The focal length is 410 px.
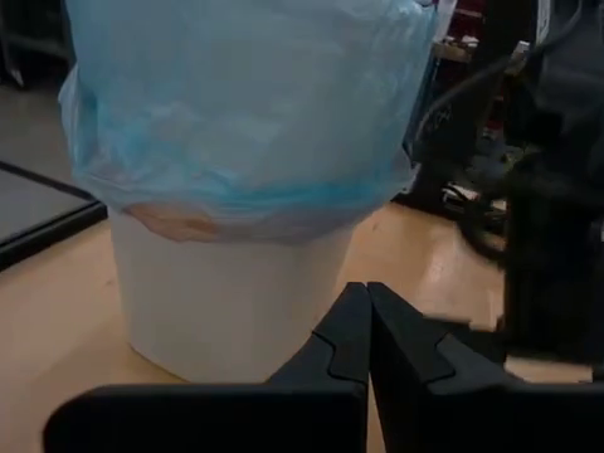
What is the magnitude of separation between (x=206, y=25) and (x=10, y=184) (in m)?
2.392

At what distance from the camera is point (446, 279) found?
1.684 feet

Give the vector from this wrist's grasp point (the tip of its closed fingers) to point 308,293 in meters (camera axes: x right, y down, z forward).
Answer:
(-0.014, 0.025, 0.163)

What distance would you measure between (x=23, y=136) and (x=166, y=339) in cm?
288.1

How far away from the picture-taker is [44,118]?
9.566 feet

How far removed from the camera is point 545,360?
22.0 centimetres

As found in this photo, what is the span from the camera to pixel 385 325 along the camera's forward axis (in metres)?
0.079

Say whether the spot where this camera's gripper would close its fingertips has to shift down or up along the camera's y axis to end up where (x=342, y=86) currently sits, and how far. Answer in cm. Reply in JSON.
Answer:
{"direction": "up", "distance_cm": 8.9}

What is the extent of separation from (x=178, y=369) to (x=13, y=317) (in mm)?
155

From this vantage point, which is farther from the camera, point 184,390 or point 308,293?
point 308,293

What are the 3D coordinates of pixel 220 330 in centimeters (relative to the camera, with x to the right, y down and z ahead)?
(-5.5, 7.1, 28.2)

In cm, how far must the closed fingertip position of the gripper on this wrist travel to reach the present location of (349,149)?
12.3

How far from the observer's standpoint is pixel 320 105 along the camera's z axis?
20.2cm

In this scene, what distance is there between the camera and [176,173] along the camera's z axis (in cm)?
21.4

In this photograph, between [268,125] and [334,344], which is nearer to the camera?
[334,344]

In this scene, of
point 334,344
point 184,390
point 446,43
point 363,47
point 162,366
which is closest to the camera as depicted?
point 184,390

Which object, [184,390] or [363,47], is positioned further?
[363,47]

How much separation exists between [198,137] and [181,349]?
17.1 cm

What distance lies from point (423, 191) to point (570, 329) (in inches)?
19.25

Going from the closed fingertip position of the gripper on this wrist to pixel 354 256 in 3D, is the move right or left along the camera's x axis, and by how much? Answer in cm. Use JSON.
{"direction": "right", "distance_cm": 5.0}

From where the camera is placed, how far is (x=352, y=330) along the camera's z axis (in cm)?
7.5

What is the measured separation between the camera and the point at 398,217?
0.652m

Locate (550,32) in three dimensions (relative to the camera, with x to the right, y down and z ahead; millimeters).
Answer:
(177, -139, 276)

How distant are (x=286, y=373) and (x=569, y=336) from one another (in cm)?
21.7

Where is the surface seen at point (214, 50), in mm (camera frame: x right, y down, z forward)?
(-41, -83, 197)

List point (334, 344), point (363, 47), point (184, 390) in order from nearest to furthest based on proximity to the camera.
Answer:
1. point (184, 390)
2. point (334, 344)
3. point (363, 47)

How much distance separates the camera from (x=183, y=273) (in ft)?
0.876
